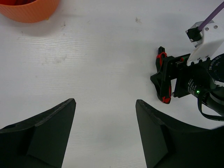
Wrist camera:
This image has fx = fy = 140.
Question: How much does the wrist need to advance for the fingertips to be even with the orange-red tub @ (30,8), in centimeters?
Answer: 17.8

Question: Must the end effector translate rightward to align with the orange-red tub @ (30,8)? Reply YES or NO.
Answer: NO

